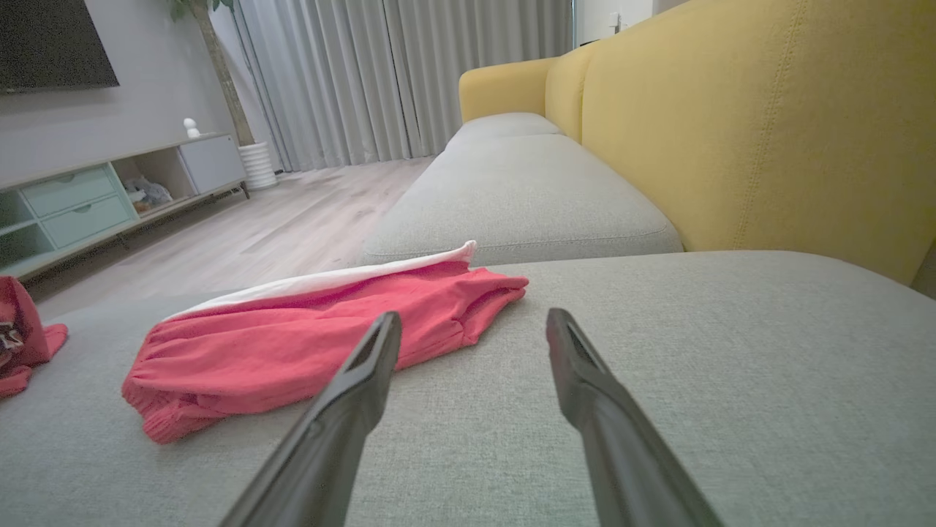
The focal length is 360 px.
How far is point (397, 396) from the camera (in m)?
0.24
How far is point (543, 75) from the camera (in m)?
2.38
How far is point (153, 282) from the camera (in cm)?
155.3
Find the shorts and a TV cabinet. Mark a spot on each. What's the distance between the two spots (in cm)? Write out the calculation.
Shorts: pixel (315, 344), depth ≈ 24.4 cm
TV cabinet: pixel (110, 191), depth ≈ 179.6 cm
Difference across the image ≈ 184.4 cm
Depth difference = 179.6 - 24.4 = 155.2 cm
Straight-line distance = √(difference across the image² + depth difference²) = √(184.4² + 155.2²) = 241.0 cm
